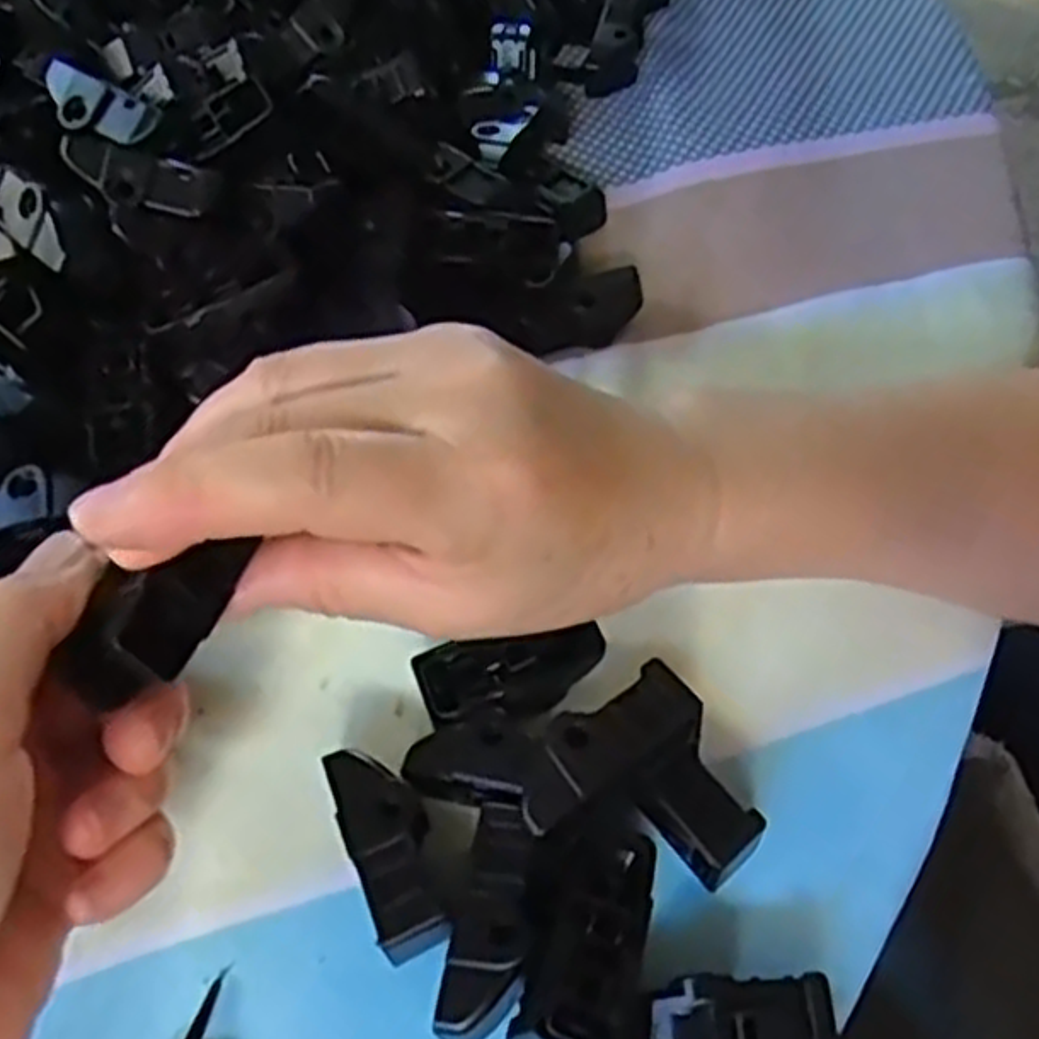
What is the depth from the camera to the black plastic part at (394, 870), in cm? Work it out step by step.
Edge pixels: (347, 750), (415, 956)
Physical span across the line of sight: about 5.3 cm
Span in pixels = sqrt((415 - 347)^2 + (956 - 750)^2) = 217 px
Focal length: about 1060 px
Distance from the camera = focal length * physical span / span in pixels = 1060 * 5.3 / 217 = 25.9 cm
